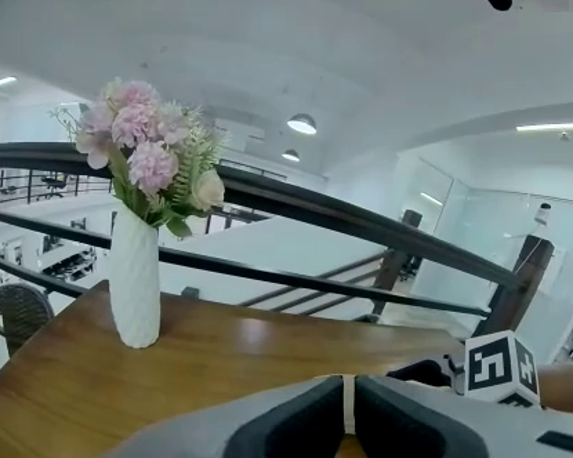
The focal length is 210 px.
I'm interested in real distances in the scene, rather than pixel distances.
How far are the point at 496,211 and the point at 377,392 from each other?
3.89m

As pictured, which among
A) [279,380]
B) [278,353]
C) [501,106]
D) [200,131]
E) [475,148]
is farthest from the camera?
[475,148]

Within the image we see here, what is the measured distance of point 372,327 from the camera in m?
0.45

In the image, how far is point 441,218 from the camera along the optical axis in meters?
3.04

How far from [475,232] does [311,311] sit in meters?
3.03

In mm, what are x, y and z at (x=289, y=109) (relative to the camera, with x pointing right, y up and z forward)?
(-34, 2598, 4504)

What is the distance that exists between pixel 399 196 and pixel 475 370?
10.243ft

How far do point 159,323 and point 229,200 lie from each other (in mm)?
281

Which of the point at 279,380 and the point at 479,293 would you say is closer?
the point at 279,380

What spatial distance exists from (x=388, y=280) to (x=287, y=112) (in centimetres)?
423.4

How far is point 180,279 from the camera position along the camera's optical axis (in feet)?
6.78

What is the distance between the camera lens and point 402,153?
2734mm

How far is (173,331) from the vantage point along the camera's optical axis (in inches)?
12.78

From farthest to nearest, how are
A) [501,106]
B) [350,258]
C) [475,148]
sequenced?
1. [475,148]
2. [350,258]
3. [501,106]

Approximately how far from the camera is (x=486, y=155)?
2.45 metres

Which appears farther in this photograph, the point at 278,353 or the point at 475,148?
the point at 475,148

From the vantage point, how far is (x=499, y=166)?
223.5cm

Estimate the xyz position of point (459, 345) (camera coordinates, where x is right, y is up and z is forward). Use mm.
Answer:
(505, -337, 420)

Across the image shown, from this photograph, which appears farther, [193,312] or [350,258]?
[350,258]

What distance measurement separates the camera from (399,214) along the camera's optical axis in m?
2.80

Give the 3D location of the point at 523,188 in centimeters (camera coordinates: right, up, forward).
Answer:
(322.9, 81.8, 182.7)

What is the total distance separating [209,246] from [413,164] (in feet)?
9.47

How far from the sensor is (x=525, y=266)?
0.64 meters
